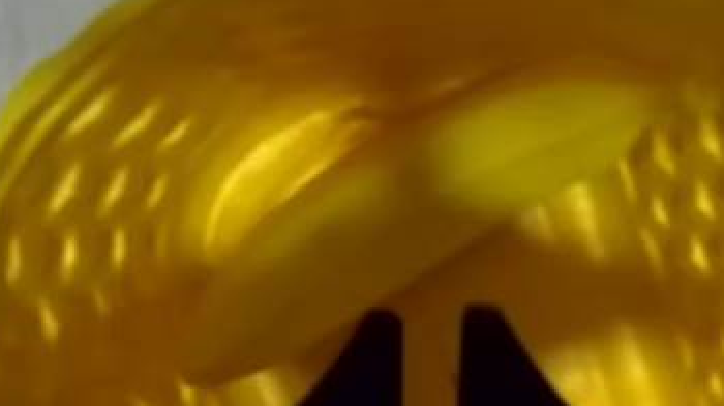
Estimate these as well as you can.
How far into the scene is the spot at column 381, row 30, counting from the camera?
19.7 centimeters
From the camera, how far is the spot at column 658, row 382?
23.6 centimeters
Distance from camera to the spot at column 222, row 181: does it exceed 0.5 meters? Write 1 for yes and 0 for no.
0
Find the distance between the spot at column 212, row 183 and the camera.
23.7 centimeters
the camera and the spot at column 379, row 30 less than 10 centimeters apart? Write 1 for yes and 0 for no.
0
